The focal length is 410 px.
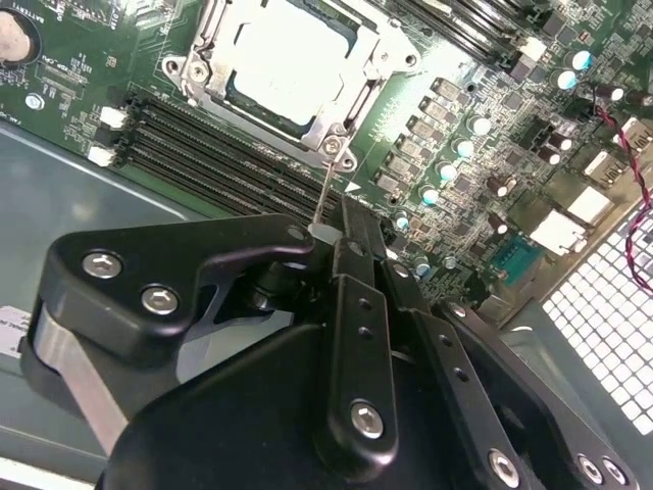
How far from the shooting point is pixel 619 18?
7.10 inches

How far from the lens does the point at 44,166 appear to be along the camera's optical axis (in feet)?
0.66

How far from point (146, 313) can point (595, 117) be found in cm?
20.5

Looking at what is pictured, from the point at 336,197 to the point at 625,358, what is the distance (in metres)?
0.14

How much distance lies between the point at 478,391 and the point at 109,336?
0.228 ft

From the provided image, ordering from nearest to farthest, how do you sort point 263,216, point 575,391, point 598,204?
point 263,216 < point 575,391 < point 598,204

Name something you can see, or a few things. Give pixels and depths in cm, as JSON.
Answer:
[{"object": "cpu", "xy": [287, 61], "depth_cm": 18.0}]

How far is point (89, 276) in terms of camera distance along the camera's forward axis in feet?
0.22

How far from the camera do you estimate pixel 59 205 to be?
0.21 m

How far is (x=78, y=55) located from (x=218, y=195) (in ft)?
0.29

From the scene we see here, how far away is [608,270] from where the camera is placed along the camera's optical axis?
182 millimetres

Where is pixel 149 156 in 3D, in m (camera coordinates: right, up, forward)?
(-0.090, 0.044, 0.206)

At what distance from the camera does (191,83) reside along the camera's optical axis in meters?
0.19

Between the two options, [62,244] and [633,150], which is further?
[633,150]

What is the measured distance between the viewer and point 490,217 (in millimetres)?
224

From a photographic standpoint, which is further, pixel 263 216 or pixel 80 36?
pixel 80 36

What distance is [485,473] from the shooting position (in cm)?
6.2

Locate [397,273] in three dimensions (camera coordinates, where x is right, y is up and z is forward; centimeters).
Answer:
(2.2, -0.9, 12.4)
